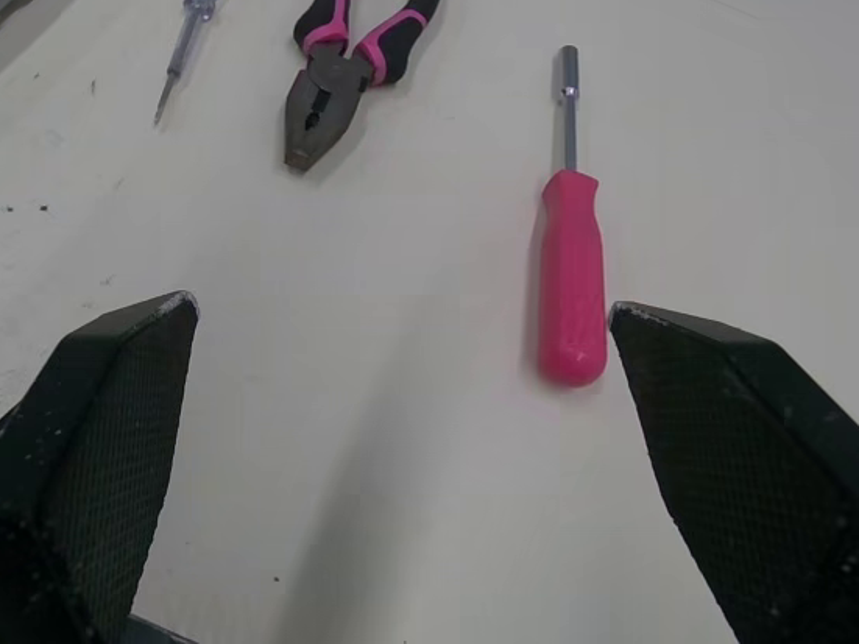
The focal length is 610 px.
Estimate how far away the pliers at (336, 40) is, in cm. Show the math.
Actual size ≈ 4.8 cm
Edges: (298, 22), (403, 74)
Size in pixels = √((403 - 298)² + (74 - 22)²) = 117 px
Depth = focal length × actual size / size in pixels = 610 × 4.8 / 117 = 25.0 cm
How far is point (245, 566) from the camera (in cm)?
16.4
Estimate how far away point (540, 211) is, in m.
0.247
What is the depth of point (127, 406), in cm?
7.2
